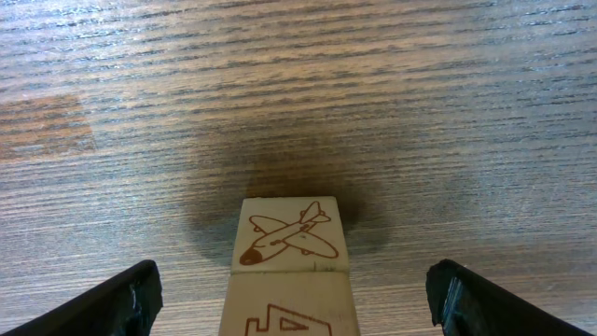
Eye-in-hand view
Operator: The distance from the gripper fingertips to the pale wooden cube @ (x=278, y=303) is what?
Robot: 0.031 m
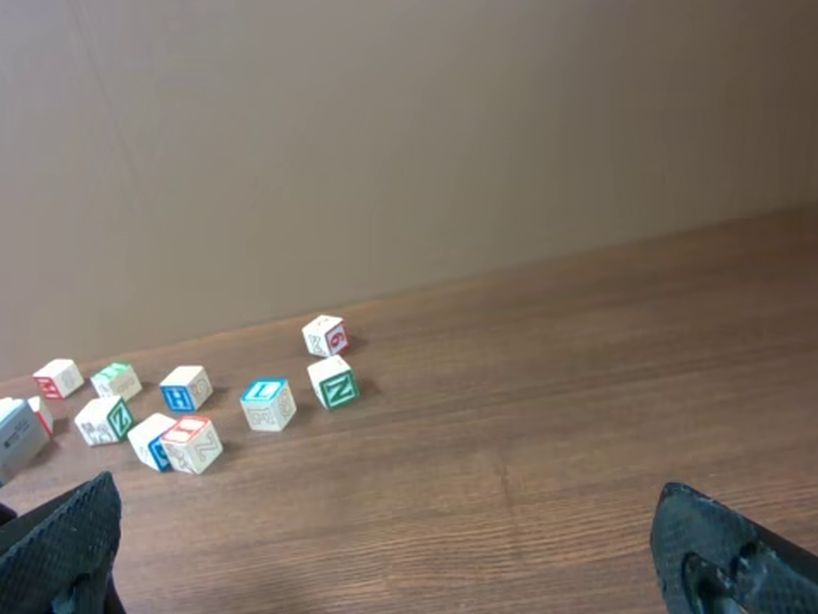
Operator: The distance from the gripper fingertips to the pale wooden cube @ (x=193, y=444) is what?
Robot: 0.355 m
